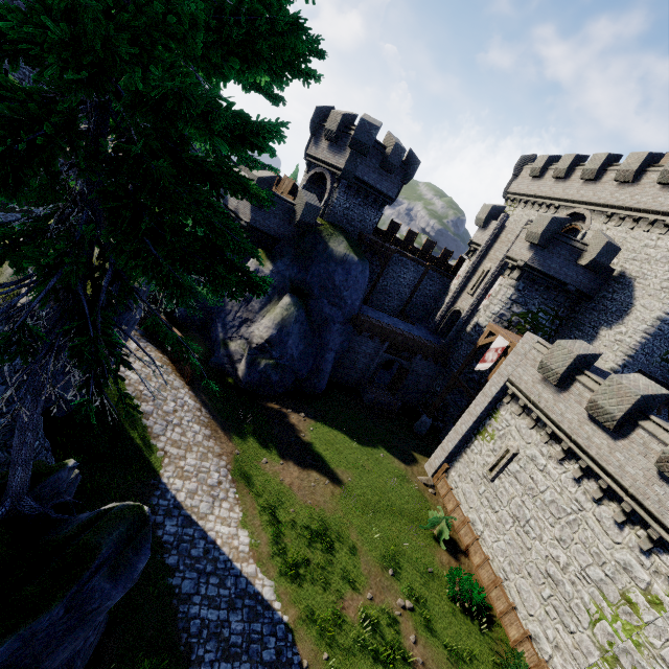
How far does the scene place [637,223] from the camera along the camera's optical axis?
2150cm

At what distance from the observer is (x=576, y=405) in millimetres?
14844

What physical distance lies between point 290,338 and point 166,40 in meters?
18.6

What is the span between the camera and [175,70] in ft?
12.8

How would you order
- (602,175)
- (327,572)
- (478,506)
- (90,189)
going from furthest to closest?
(602,175) → (478,506) → (327,572) → (90,189)

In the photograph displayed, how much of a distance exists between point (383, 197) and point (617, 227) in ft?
52.6

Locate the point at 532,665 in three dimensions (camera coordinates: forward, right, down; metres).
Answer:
(13.29, 7.87, 13.14)

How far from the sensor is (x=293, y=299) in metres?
21.6

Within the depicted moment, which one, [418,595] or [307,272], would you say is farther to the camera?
[307,272]

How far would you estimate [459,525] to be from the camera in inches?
731

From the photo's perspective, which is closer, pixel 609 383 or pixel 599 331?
pixel 609 383

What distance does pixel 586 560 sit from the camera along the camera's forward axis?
42.8ft

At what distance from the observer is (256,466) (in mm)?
16281

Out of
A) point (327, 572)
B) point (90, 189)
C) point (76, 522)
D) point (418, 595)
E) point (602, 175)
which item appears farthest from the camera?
point (602, 175)

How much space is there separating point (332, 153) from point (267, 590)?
2485 cm

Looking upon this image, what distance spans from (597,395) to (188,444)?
57.5ft

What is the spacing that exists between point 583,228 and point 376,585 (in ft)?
91.0

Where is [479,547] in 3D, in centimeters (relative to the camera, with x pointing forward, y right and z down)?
(1712, 741, 1089)

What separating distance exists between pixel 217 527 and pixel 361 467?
881cm

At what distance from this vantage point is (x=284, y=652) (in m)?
10.6

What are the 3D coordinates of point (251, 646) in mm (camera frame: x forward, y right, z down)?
(10375, -2578, 9678)

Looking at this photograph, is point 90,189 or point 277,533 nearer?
point 90,189

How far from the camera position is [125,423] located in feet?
46.0
